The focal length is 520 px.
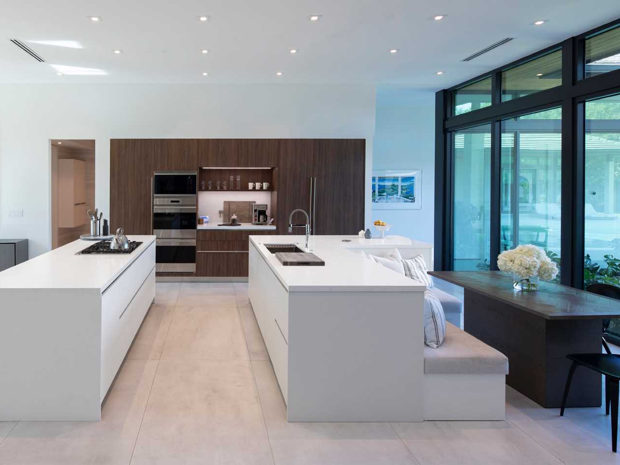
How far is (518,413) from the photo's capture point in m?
3.28

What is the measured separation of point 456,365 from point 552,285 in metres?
1.37

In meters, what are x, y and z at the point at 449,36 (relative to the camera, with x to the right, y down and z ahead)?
(1.43, -2.03, 5.52)

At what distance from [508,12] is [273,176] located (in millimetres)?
4143

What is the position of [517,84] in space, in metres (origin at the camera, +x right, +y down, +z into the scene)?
(2.50, -1.80, 6.56)

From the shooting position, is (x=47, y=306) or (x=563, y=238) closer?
(x=47, y=306)

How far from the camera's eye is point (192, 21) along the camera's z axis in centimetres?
487

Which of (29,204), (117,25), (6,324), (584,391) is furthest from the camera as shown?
(29,204)

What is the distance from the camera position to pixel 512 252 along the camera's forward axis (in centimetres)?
379

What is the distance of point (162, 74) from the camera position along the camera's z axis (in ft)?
23.4

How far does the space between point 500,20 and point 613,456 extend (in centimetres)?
388

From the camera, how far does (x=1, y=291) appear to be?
2770mm

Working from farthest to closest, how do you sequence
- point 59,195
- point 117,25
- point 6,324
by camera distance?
point 59,195, point 117,25, point 6,324

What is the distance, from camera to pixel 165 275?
7.83 meters

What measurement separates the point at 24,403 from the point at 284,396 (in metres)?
1.53

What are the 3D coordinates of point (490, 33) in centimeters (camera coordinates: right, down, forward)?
(182, -202, 545)

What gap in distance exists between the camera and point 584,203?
5.50 m

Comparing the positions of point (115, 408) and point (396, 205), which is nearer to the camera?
point (115, 408)

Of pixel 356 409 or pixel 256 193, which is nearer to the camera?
pixel 356 409

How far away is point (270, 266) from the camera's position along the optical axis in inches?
153

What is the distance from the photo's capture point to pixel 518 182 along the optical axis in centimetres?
651

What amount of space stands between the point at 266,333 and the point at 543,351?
6.76 feet

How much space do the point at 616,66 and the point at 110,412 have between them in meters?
5.17
